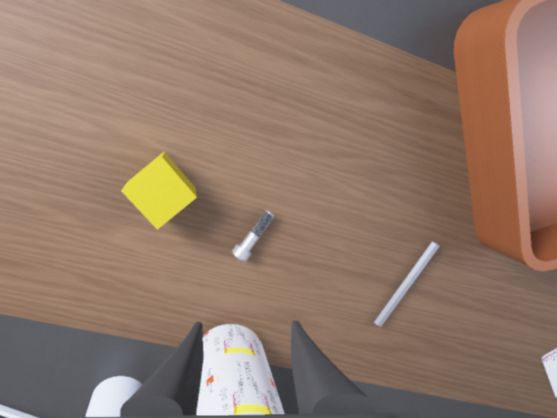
Lining up the fingers on the can at [236, 374] means moving them 0.2 inches to the left and 2.8 inches down.
Counting only the direction the gripper points, the driver bit is ahead of the jaw tips by 5.9 inches.
The displacement from the fingertips to the block in the end-effector frame is 2.0 inches to the left, 1.4 inches up and 4.1 inches forward.
